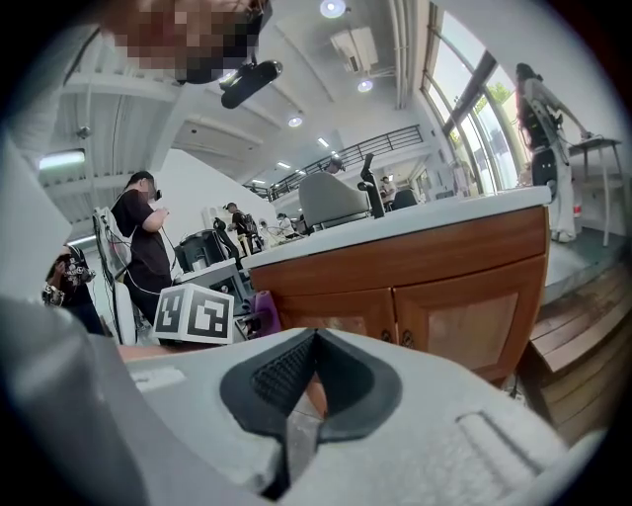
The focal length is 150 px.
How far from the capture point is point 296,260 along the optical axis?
255 mm

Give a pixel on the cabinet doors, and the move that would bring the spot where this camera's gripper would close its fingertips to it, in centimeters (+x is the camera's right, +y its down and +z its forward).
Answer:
(434, 307), offset (17.9, 2.8, 7.5)

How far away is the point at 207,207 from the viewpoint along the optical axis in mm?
3110

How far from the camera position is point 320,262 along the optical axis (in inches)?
9.35

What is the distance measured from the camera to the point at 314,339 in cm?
9.9

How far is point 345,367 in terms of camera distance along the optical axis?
7.3 centimetres

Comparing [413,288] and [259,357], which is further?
[413,288]

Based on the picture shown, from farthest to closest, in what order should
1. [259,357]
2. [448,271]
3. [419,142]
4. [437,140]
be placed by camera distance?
1. [419,142]
2. [437,140]
3. [448,271]
4. [259,357]

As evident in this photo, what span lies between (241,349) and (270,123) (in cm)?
698.5

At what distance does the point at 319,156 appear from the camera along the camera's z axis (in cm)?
608.0

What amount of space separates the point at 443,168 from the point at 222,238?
246.22 inches

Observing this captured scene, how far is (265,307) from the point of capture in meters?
0.278

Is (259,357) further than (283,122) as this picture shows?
No

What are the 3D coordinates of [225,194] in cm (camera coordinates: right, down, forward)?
(-263.4, -169.5, 371.5)

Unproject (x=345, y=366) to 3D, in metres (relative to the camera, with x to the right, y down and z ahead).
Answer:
(0.016, 0.065, 0.073)

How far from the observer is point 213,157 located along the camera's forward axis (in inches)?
179.55

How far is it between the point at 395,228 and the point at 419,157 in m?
6.629

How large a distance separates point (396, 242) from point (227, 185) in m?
5.022
